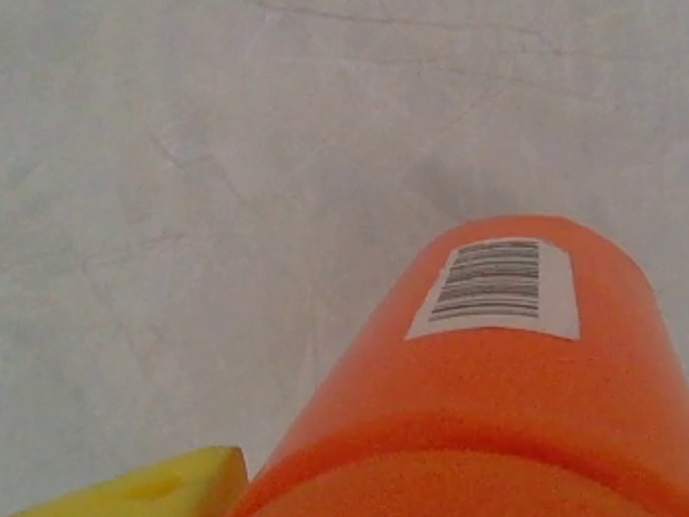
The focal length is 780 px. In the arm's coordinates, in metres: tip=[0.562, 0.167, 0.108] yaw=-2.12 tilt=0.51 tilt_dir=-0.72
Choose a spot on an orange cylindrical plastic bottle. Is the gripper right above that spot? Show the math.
Orange cylindrical plastic bottle: pixel (495, 492)
Where the gripper would land: (434, 490)
Gap right in the picture ≈ 0.001 m
Gap up in the picture ≈ 0.011 m
Picture right, in the arm's axes = (cos(yaw), sin(yaw)) = (cos(-2.12), sin(-2.12)) = (-0.522, -0.853)
Picture up, in the arm's axes = (-sin(yaw), cos(yaw)) = (0.853, -0.522)
Move = gap right × picture right + gap up × picture up = 0.001 × (-0.522, -0.853) + 0.011 × (0.853, -0.522) = (0.009, -0.007) m
New position = tip + move = (0.562, 0.167) + (0.009, -0.007) = (0.571, 0.160) m
Distance to move = √(0.009² + (-0.007)²) = 0.011 m
Lined up (within 0.02 m)? 0.011 < 0.02, so yes
